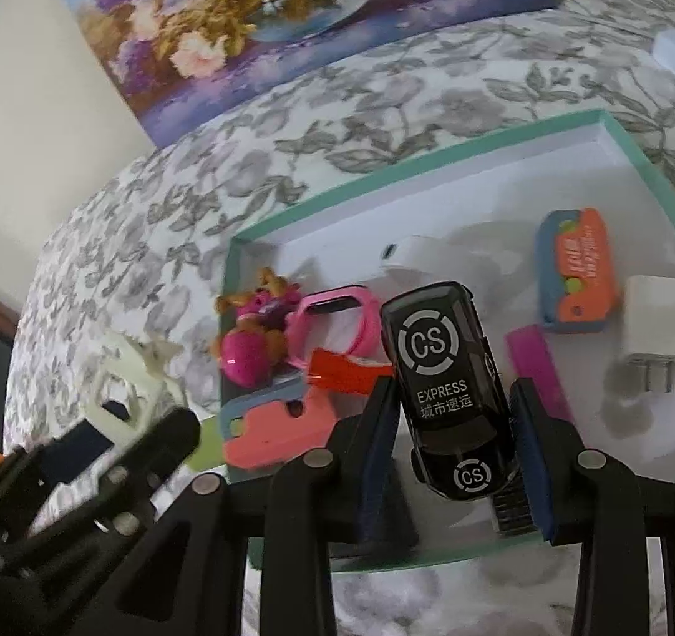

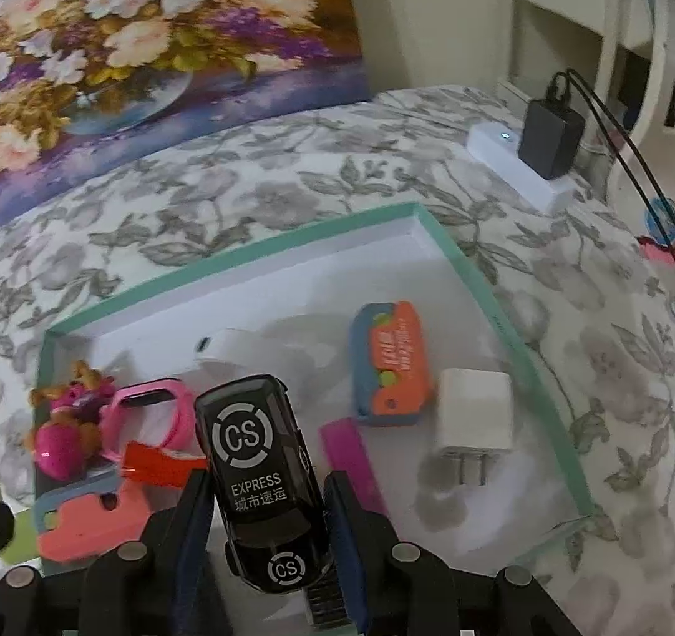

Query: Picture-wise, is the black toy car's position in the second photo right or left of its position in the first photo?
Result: Left
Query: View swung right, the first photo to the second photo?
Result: Yes
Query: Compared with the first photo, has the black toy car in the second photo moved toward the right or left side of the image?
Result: Left
